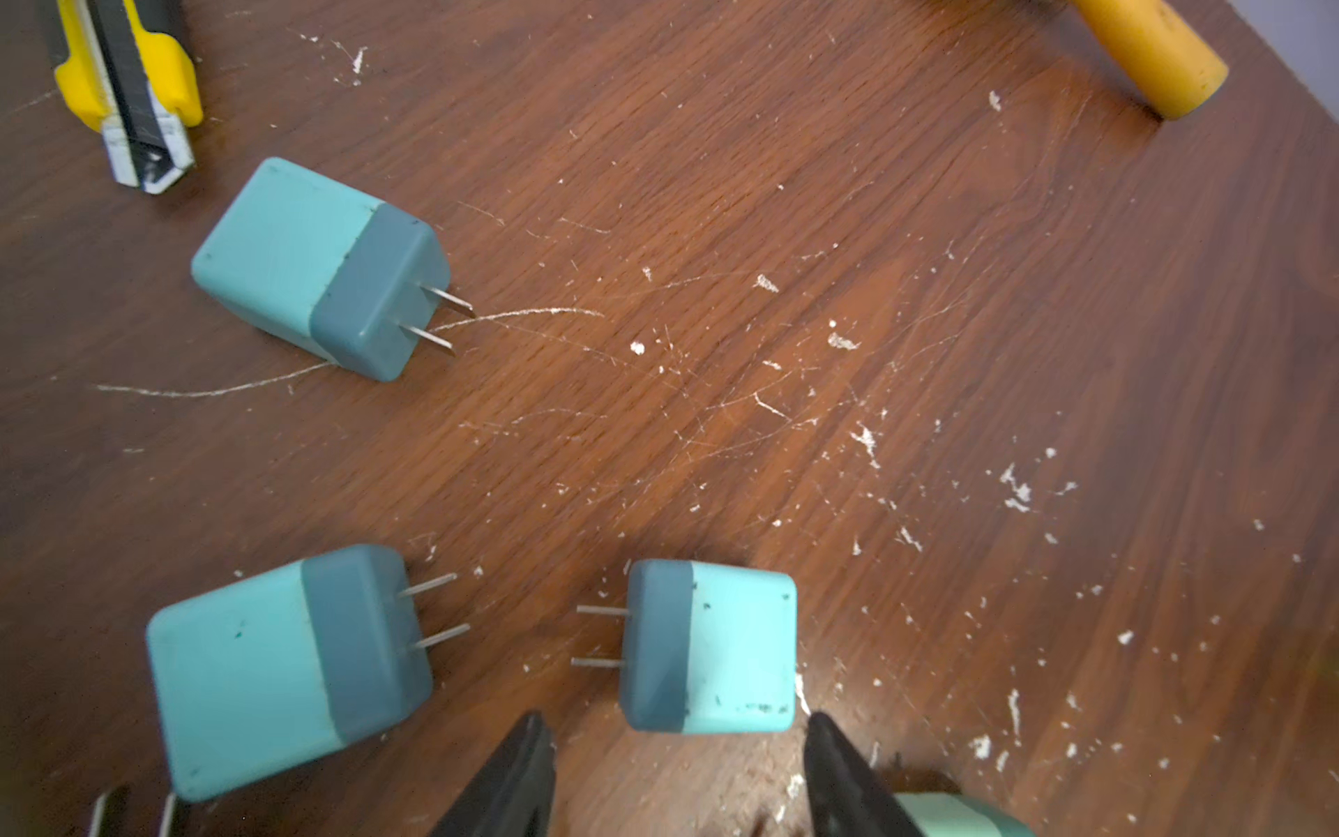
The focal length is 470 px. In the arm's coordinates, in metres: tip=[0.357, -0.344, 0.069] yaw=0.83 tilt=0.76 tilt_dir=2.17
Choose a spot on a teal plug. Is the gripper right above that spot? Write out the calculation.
Teal plug: at (706, 644)
Going straight down, the gripper lands at: (651, 697)
Gap right in the image ≈ 0.014 m
Gap up in the image ≈ 0.011 m
Image right, in the arm's axes = (cos(yaw), sin(yaw)) = (cos(0.83), sin(0.83)) = (0.675, 0.738)
Image up, in the arm's axes = (-sin(yaw), cos(yaw)) = (-0.738, 0.675)
Move = gap right · image right + gap up · image up = 0.014 · (0.675, 0.738) + 0.011 · (-0.738, 0.675) = (0.001, 0.018) m
Goal = tip + move = (0.357, -0.344) + (0.001, 0.018) = (0.358, -0.326) m
Distance to move = √(0.001² + 0.018²) = 0.018 m
Lined up (within 0.02 m)? 0.018 < 0.02, so yes
